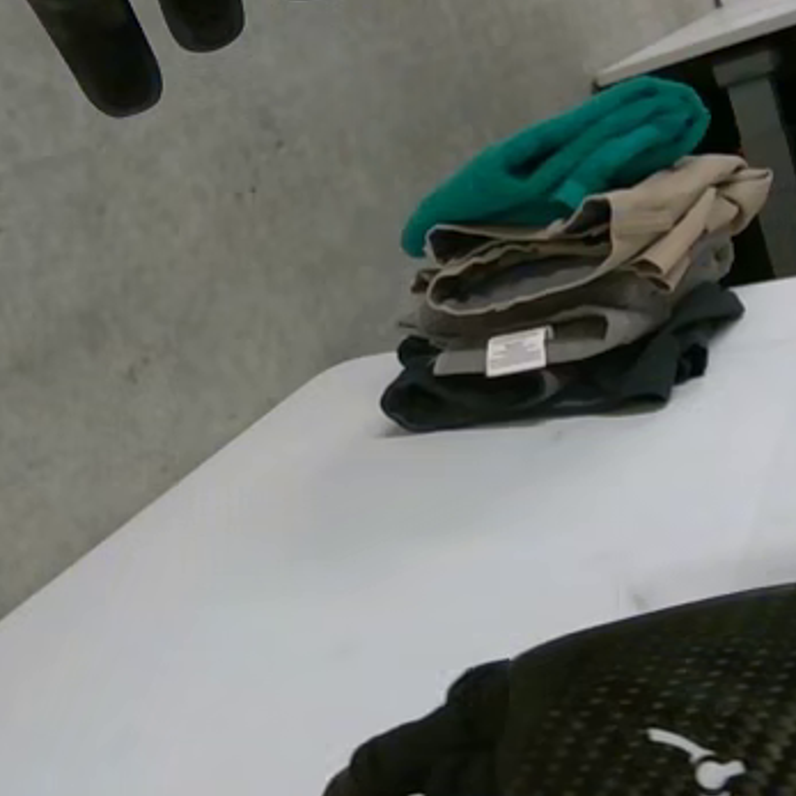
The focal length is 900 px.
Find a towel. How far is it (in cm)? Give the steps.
Position in the image: (643, 125)
Endpoints: (402, 244), (699, 99)
Apparent size = sqrt((699 - 402)**2 + (244 - 99)**2) = 331 px
True size ~ 24.4 cm
Distance from the camera = focal length * true size / apparent size = 900 * 24.4 / 331 = 66.3 cm
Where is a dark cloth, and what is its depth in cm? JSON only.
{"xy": [627, 377], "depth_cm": 60.1}
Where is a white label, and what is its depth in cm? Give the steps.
Position in the image: (514, 354)
Endpoints: (486, 357), (545, 348)
Apparent size = sqrt((545 - 486)**2 + (357 - 348)**2) = 60 px
True size ~ 4.3 cm
Distance from the camera = focal length * true size / apparent size = 900 * 4.3 / 60 = 64.5 cm
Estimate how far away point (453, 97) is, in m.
1.319
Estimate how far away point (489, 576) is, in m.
0.476
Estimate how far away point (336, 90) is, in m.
1.096
